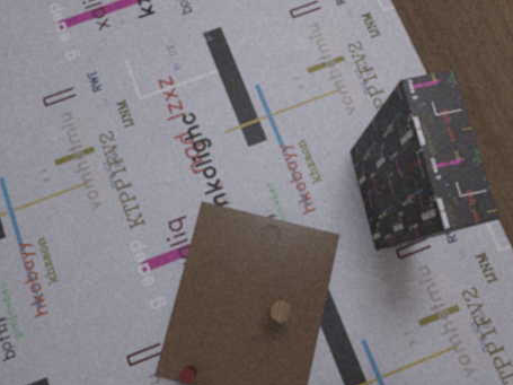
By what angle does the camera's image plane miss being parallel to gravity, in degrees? 76
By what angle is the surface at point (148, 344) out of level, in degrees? 0
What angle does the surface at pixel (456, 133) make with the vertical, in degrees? 90
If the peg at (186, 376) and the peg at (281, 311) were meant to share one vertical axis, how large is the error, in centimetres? 11.7
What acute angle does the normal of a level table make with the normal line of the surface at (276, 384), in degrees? 0
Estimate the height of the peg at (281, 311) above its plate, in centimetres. 4.0
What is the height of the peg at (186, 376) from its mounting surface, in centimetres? 1.9
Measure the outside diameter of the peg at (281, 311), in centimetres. 2.1
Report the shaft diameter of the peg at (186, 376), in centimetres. 1.5
